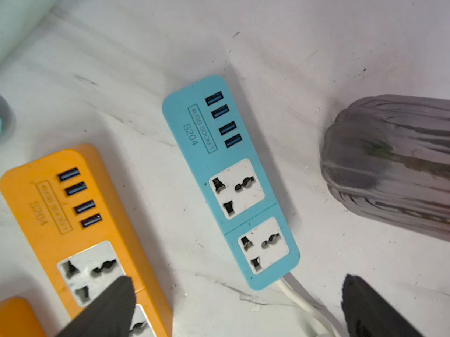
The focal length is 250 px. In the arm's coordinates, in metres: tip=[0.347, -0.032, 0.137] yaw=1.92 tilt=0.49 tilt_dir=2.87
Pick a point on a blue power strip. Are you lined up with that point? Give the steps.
Blue power strip: pixel (230, 180)
Spot straight below the gripper: (201, 202)
Error right in the picture: about 0.018 m
Error up in the picture: about 0.022 m
Picture right, in the arm's axes = (cos(yaw), sin(yaw)) = (cos(1.92), sin(1.92)) = (-0.342, 0.940)
Picture up, in the arm's axes = (-sin(yaw), cos(yaw)) = (-0.940, -0.342)
Move = error right * picture right + error up * picture up = 0.018 * (-0.342, 0.940) + 0.022 * (-0.940, -0.342) = (-0.027, 0.009) m
Goal = tip + move = (0.347, -0.032) + (-0.027, 0.009) = (0.320, -0.023) m
Length of the move = sqrt((-0.027)^2 + 0.009^2) = 0.028 m
Lined up (within 0.02 m)? 0.028 >= 0.02, so no
